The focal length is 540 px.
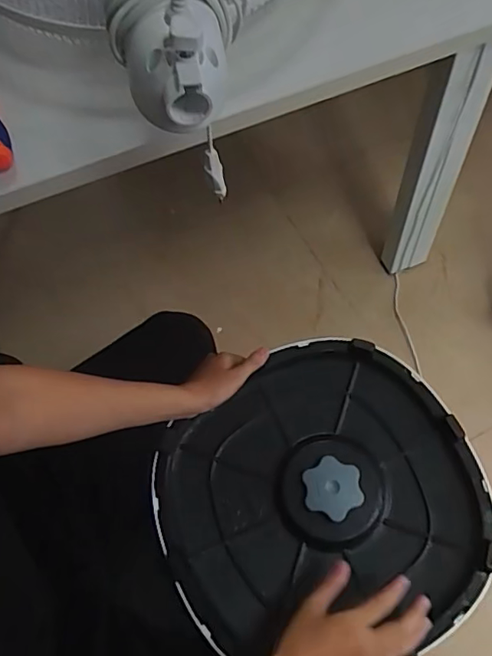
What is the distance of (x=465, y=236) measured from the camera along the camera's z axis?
1.404 m

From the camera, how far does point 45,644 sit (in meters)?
0.510

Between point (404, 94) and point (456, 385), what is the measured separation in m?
0.706

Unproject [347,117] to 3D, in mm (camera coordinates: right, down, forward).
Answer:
(244, -507, 1321)

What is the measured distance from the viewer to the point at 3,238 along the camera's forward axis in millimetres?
1387

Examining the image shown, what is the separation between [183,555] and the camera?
2.188 feet

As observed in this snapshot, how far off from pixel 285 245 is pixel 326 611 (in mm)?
975

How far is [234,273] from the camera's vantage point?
1440 millimetres

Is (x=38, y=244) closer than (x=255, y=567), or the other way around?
(x=255, y=567)

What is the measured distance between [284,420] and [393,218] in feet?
2.524

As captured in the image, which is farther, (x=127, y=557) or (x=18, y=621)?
(x=127, y=557)

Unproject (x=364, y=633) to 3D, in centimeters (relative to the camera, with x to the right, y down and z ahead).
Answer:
(12.2, 31.6, 56.5)

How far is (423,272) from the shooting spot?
1408 mm

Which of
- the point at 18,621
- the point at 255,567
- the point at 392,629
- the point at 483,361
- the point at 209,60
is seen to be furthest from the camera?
the point at 483,361

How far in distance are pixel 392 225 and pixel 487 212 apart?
0.285 meters

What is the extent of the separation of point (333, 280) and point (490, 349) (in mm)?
415

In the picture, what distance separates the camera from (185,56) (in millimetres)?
358

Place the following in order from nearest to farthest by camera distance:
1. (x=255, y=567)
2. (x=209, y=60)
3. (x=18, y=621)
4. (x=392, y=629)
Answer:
1. (x=209, y=60)
2. (x=18, y=621)
3. (x=392, y=629)
4. (x=255, y=567)

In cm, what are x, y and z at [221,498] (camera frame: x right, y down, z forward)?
(-3.2, 22.3, 70.9)

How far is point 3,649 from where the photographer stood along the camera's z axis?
47.6 cm

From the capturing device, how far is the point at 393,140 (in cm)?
145.4

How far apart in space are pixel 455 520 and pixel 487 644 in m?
0.606
